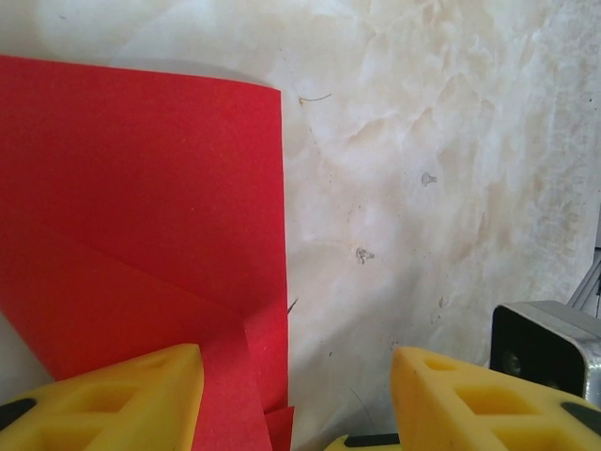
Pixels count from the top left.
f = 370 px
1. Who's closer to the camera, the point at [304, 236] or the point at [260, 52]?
the point at [260, 52]
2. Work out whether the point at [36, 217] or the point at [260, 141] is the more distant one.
the point at [260, 141]
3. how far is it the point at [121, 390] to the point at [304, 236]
approx. 7 cm
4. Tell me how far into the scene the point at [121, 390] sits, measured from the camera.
approx. 7 cm
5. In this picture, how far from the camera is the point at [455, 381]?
approx. 7 cm
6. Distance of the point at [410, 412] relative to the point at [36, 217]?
approx. 9 cm
